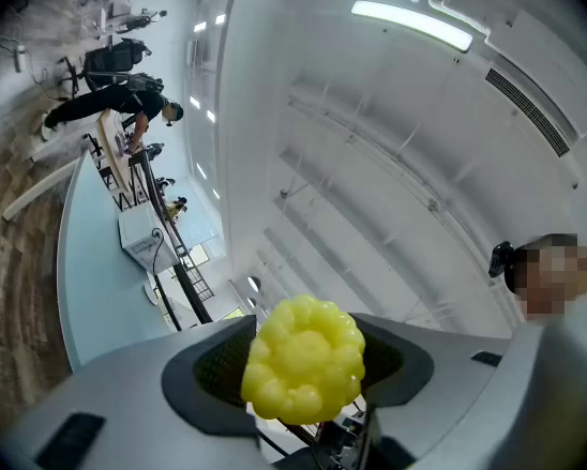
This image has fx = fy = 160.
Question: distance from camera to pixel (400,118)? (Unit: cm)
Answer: ~143.9 centimetres

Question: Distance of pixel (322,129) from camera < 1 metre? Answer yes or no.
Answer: no

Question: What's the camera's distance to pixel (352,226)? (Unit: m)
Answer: ~2.739 metres

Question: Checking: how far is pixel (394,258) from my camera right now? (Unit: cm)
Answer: ~251.6 centimetres

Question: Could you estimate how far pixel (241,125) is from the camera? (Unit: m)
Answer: ~2.326 metres

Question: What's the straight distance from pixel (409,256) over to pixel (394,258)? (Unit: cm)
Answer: ~26.1 centimetres

